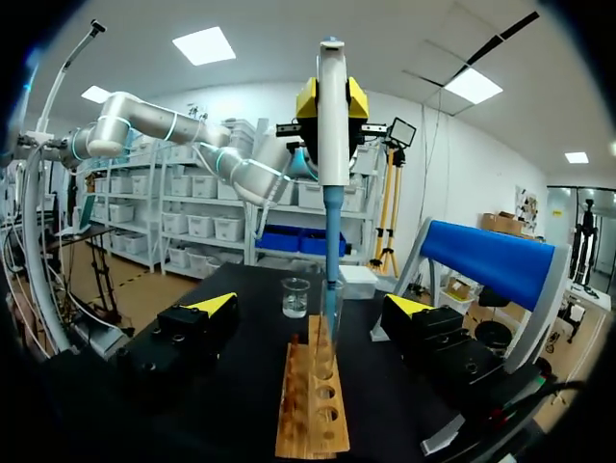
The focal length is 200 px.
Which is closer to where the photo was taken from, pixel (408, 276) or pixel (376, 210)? pixel (408, 276)
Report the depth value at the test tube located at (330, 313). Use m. 0.17 m
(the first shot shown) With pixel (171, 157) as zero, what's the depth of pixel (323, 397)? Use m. -1.65 m
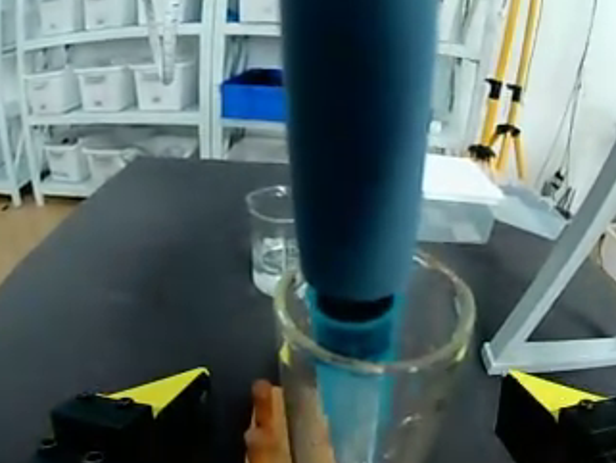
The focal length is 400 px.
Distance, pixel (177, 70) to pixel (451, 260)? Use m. 1.65 m
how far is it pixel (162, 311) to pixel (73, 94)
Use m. 2.06 m
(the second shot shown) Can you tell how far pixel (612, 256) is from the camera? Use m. 1.71 m
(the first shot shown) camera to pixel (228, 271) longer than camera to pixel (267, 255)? no
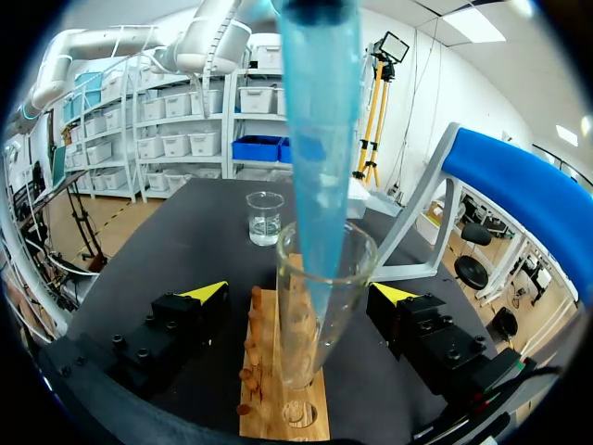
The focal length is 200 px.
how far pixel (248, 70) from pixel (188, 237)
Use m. 1.59 m
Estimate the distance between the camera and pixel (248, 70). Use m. 1.27 m
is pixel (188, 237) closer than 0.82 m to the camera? yes
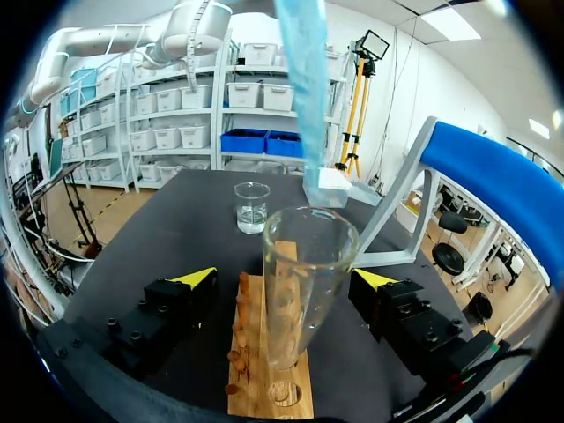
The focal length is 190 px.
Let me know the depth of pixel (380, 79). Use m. 1.76 m
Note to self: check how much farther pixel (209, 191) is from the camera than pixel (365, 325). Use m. 0.28 m
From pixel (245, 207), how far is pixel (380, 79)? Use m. 2.52 m
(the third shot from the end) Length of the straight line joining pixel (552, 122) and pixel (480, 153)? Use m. 1.00 m
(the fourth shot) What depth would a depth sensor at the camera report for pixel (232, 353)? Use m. 0.11 m
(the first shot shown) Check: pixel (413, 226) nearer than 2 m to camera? no
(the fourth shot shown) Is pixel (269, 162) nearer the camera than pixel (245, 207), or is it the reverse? pixel (245, 207)
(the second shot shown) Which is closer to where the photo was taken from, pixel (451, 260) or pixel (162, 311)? pixel (162, 311)
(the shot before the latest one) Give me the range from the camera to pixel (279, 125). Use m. 2.01 m
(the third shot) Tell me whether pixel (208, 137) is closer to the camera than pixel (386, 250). no
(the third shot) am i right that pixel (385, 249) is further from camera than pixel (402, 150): no
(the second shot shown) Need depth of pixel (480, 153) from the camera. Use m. 1.56 m
